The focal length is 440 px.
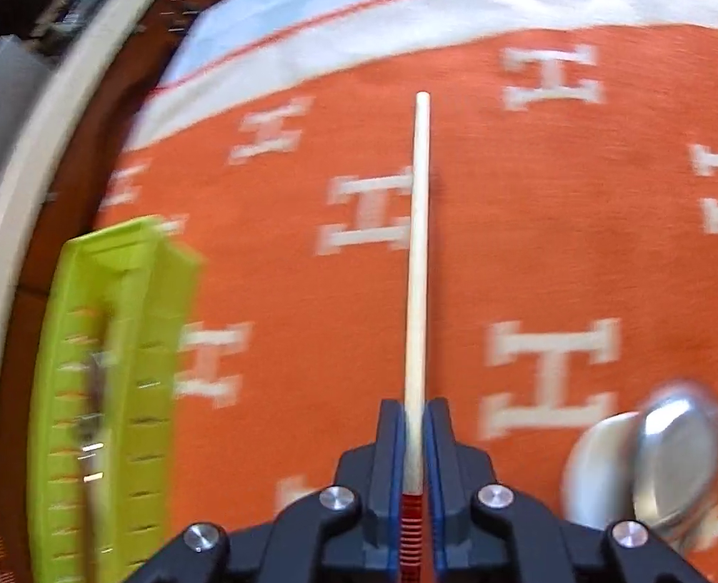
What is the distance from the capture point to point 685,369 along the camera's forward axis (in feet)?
0.404

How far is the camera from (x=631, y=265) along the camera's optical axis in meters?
0.144

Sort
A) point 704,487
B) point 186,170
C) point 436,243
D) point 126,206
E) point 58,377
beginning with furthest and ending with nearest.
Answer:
point 126,206 > point 186,170 > point 58,377 > point 436,243 > point 704,487

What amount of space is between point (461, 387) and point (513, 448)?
3.1 cm

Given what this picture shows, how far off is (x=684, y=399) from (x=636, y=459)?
28 millimetres

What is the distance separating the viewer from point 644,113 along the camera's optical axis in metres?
0.157

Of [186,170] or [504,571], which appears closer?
[504,571]

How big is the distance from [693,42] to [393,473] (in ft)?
0.815

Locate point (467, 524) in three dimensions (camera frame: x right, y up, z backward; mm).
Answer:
(19, -44, -72)

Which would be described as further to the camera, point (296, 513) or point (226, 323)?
point (226, 323)

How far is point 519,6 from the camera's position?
0.210m

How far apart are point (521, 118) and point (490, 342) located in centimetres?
10.9

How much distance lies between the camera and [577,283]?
15.3 cm

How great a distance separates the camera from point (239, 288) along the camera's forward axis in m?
0.235

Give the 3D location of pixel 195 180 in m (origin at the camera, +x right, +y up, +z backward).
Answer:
(-0.118, 0.078, -0.291)

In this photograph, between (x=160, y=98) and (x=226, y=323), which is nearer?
(x=226, y=323)

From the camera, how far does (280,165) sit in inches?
9.91

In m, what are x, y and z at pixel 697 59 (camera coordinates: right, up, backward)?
(0.167, 0.122, -0.149)

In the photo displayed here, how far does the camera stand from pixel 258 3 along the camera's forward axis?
37.0 centimetres

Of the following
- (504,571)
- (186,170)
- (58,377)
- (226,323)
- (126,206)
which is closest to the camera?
(504,571)

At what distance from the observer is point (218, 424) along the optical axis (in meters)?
0.214

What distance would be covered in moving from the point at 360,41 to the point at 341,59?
0.060 ft

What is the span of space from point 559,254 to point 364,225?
9.1cm
